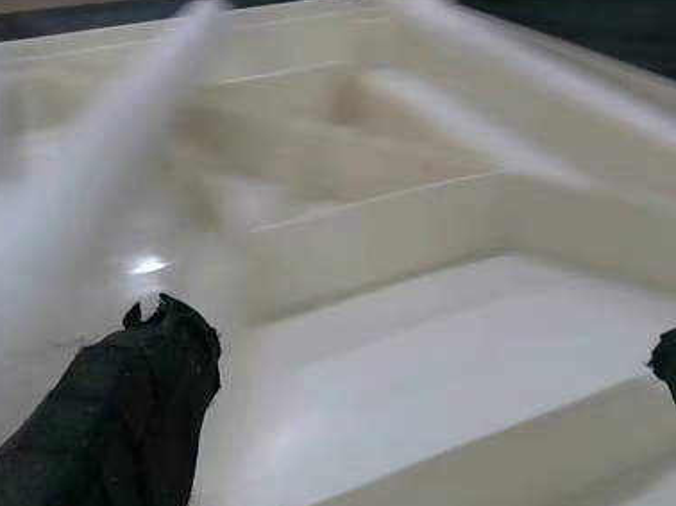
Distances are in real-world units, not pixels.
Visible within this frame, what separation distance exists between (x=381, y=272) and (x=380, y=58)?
0.862 feet

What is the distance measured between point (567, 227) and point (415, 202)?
0.055 m

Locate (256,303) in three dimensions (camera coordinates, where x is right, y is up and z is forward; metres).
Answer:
(-0.026, -0.017, 0.241)

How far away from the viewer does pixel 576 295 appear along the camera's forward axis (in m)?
0.246

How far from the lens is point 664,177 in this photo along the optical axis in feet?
0.948

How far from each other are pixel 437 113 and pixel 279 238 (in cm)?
16.5

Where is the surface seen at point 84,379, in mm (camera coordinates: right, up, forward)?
(-26, -13, 79)

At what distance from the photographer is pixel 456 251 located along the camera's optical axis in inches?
10.45

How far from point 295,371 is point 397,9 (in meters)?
0.340

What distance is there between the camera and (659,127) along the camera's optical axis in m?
0.299

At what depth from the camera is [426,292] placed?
0.840 ft

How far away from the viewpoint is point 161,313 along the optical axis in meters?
0.101

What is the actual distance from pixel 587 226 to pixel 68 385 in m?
0.208

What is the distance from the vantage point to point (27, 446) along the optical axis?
0.069 metres

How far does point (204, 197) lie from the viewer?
0.312m

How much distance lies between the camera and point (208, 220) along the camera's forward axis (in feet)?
0.961

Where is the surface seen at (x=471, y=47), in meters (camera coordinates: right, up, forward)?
(0.078, 0.119, 0.421)

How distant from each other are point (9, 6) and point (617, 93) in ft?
2.893
